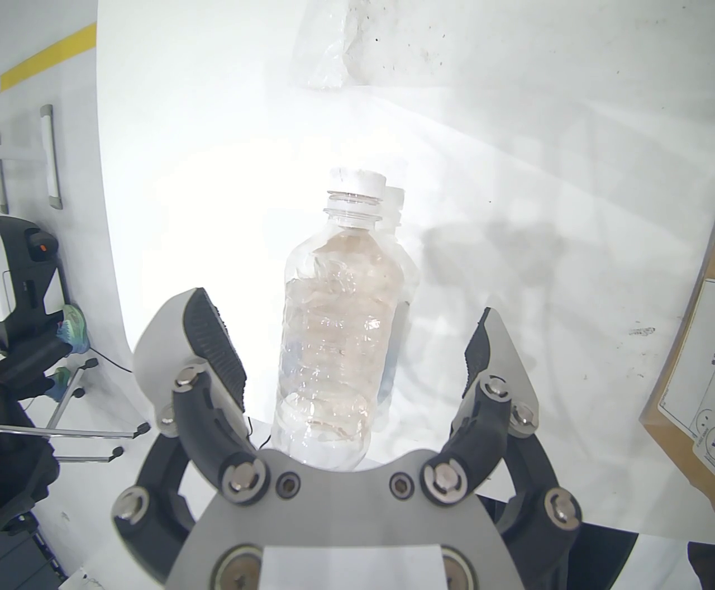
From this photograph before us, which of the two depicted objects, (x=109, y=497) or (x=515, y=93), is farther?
(x=109, y=497)

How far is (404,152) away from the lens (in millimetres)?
155

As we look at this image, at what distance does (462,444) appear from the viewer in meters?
0.07

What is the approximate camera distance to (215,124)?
0.617ft

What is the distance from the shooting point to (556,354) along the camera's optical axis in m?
0.16

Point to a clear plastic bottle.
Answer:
(338, 329)

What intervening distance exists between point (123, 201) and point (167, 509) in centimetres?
28.0

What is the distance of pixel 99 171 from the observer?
1.04 m

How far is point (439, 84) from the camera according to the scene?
14.1cm

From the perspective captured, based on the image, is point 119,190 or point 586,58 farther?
point 119,190

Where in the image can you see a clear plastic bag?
(346, 45)

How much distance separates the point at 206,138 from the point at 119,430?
205.4 centimetres

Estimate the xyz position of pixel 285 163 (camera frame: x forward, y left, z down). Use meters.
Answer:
(0.180, 0.042, -0.092)

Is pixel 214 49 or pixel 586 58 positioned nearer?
pixel 586 58

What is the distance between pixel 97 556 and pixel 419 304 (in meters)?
4.01

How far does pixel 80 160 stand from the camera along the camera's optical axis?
1068 mm

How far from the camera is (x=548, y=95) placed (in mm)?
126

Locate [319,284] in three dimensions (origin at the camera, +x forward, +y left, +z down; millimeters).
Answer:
(136, 14, -7)

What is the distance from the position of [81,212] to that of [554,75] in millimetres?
1685
